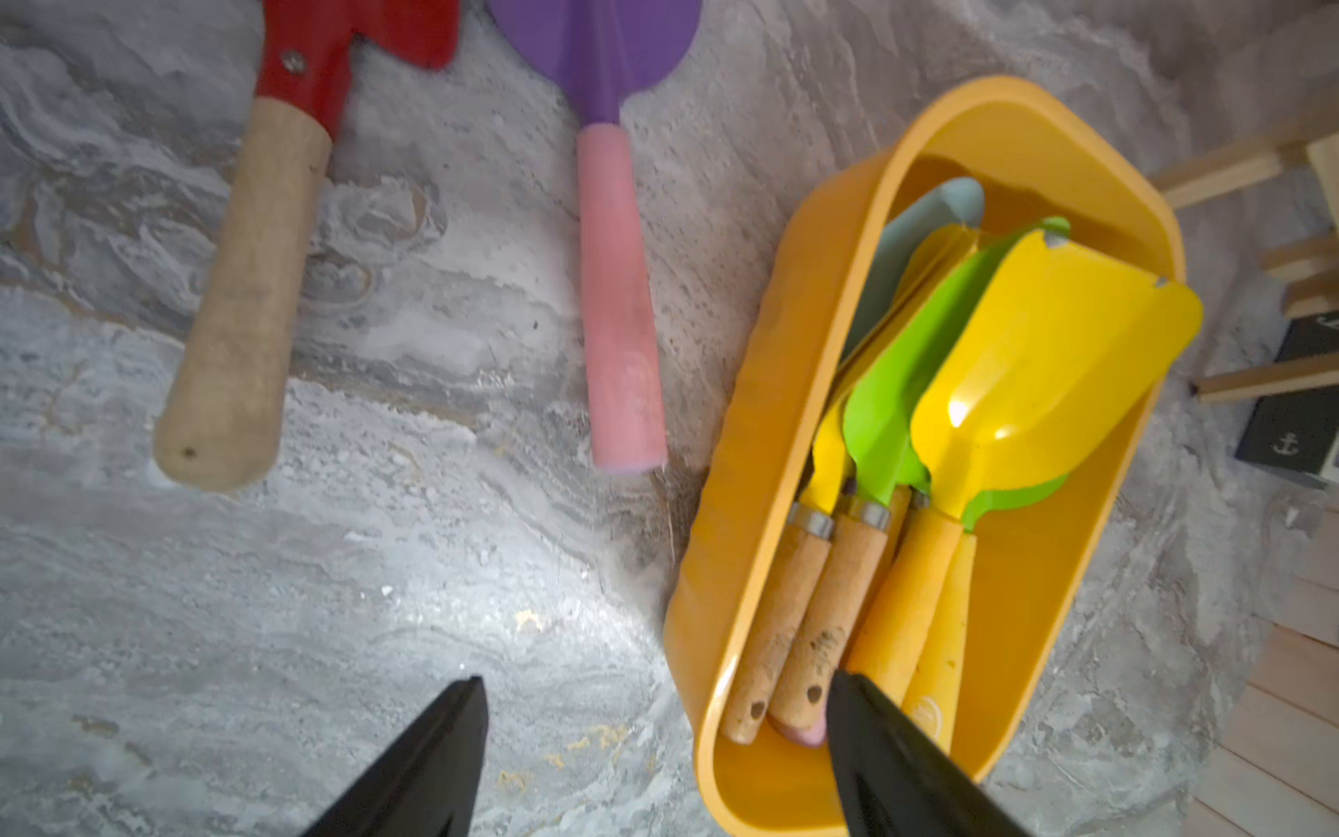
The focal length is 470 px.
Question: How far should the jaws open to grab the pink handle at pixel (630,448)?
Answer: about 0.8 in

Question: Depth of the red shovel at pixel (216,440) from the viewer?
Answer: about 4.2 in

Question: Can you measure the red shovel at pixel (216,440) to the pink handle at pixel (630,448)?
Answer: about 3.9 in

